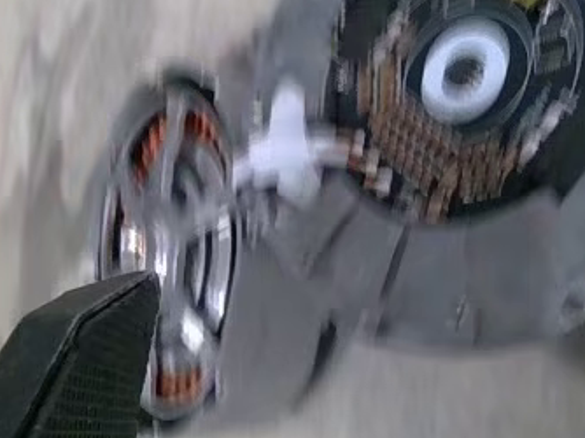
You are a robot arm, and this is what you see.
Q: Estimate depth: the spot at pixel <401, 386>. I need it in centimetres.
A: 15.4 cm
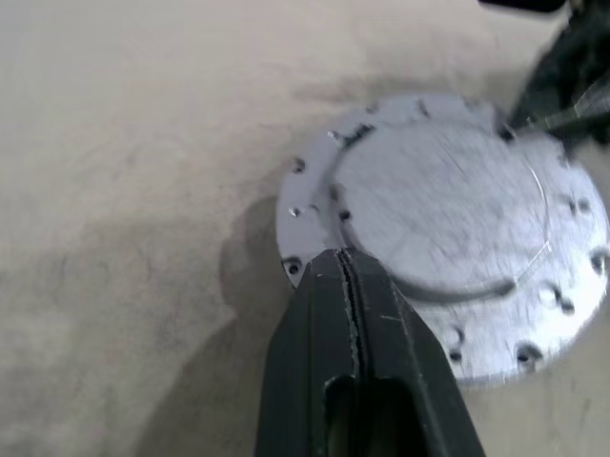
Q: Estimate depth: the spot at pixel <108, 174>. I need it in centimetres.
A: 18.0 cm
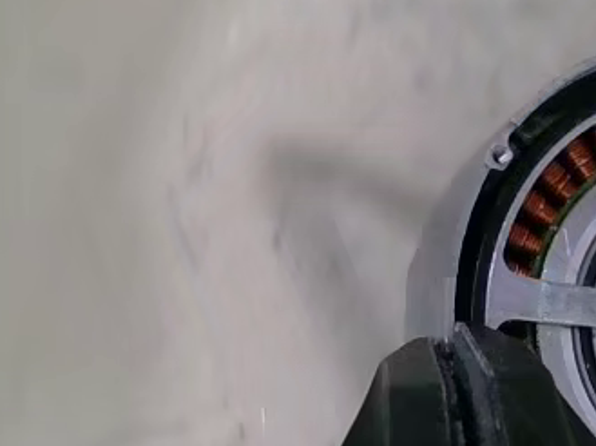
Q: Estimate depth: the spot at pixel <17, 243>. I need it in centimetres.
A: 16.2 cm
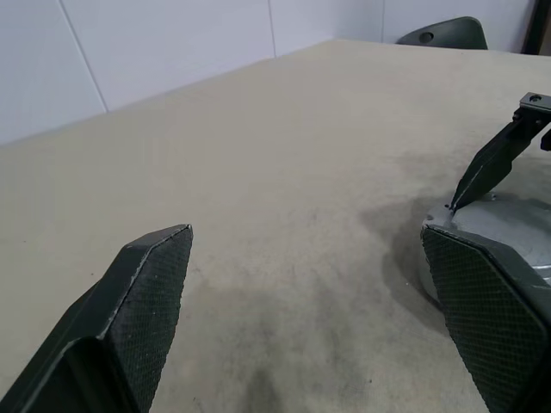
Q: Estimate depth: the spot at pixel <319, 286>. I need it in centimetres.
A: 22.6 cm
